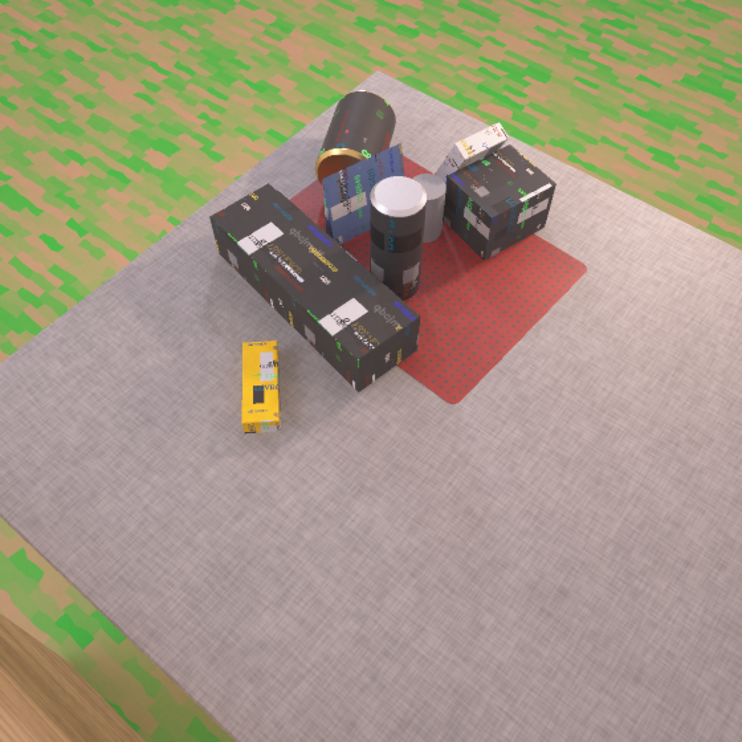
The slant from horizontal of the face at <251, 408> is 0 deg.
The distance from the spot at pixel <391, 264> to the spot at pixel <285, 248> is 110mm.
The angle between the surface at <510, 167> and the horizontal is 0 deg.
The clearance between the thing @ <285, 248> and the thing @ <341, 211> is 26mm.
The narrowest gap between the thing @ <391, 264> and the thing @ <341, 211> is 56mm.
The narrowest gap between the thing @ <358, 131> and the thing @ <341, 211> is 11mm.
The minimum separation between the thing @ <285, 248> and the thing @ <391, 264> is 13mm.
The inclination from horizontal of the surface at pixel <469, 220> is 90 deg.
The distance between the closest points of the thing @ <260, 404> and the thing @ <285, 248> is 29mm.
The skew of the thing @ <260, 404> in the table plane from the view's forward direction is 5 deg.
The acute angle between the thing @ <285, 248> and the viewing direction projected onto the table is 41 deg.
